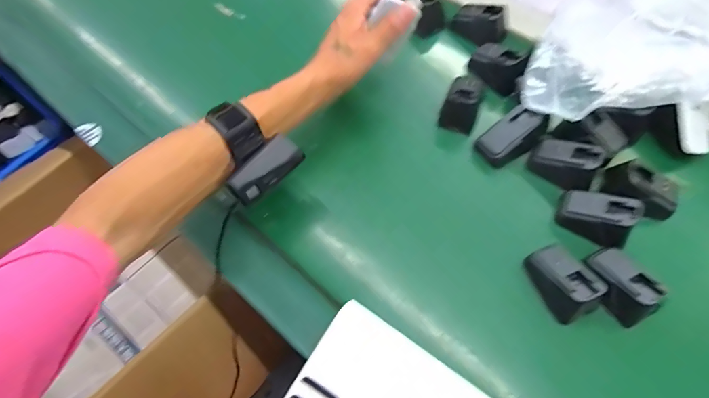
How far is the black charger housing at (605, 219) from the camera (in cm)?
39.8
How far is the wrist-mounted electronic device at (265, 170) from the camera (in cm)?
36.6
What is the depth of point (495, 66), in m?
0.467
